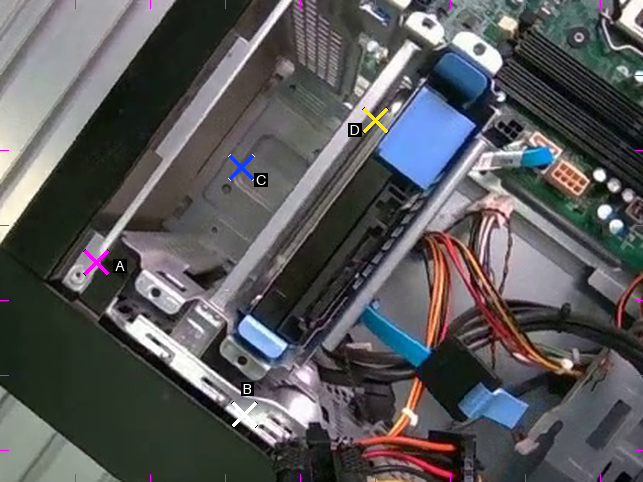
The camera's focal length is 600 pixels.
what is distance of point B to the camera 18.6 centimetres
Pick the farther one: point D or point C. Point C
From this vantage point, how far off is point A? 18.6 centimetres
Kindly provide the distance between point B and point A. 6.7 centimetres
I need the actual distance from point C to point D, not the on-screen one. 15.9 centimetres
